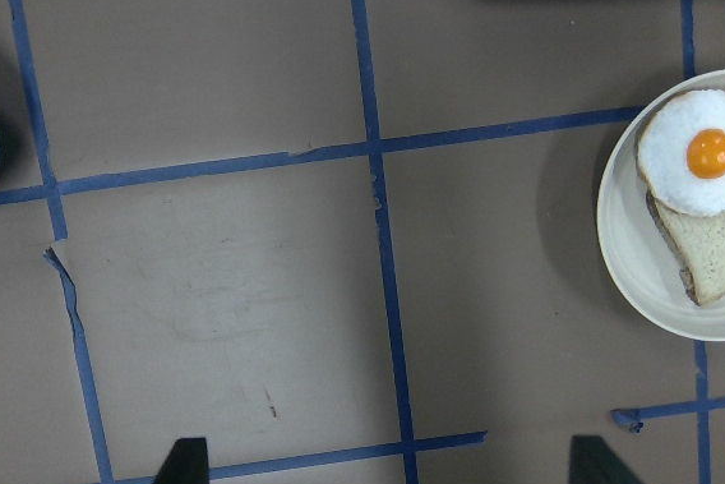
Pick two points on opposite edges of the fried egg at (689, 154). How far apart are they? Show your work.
Actual size: about 8.8 cm
Edge pixels: (689, 92), (689, 215)
Size in pixels = 215 - 92 = 123 px
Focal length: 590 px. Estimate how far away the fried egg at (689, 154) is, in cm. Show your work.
Depth = focal length * actual size / size in pixels = 590 * 8.8 / 123 = 42.2 cm
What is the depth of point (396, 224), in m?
0.45
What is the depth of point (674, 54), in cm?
44.0
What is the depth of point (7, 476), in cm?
46.6
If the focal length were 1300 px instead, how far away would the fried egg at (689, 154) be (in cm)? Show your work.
Depth = focal length * actual size / size in pixels = 1300 * 8.8 / 123 = 93.0 cm
